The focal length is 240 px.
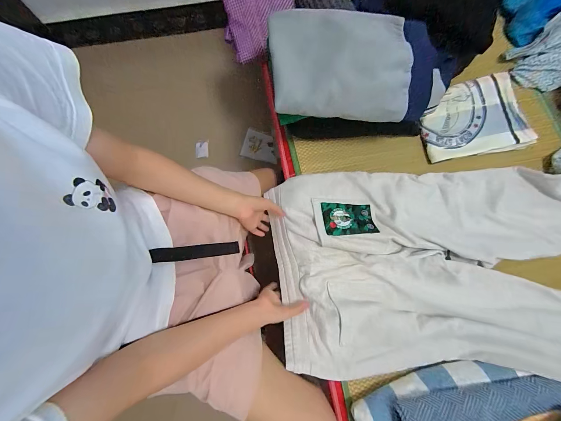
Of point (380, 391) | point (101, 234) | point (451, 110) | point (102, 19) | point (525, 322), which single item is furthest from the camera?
point (102, 19)

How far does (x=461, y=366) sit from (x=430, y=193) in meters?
0.376

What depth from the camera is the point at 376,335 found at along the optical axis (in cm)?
51.2

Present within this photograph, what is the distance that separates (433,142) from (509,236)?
0.922ft

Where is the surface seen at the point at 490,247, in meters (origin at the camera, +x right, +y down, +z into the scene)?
(0.484, 0.085, 0.562)

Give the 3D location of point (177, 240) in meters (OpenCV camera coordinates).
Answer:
(-0.182, 0.052, 0.432)

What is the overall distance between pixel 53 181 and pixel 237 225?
34.3 cm

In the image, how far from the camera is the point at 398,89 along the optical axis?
1.515ft

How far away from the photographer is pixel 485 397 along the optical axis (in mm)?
450

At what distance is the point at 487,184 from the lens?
61.0 centimetres

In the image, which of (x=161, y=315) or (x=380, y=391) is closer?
(x=161, y=315)

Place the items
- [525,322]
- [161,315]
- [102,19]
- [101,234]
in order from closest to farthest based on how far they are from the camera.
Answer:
1. [101,234]
2. [161,315]
3. [525,322]
4. [102,19]

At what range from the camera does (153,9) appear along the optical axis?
3.378ft

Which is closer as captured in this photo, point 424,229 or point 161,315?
point 161,315

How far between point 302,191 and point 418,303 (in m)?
0.361

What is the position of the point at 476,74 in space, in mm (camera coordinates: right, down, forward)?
(571, -397, 710)

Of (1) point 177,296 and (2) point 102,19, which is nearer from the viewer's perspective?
(1) point 177,296

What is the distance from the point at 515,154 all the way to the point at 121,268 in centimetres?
88.1

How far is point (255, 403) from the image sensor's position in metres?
0.442

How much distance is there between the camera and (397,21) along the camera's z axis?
0.493m

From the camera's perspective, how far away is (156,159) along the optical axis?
42.5 centimetres

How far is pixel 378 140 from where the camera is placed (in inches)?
24.75

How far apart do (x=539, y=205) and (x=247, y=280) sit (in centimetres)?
73.4
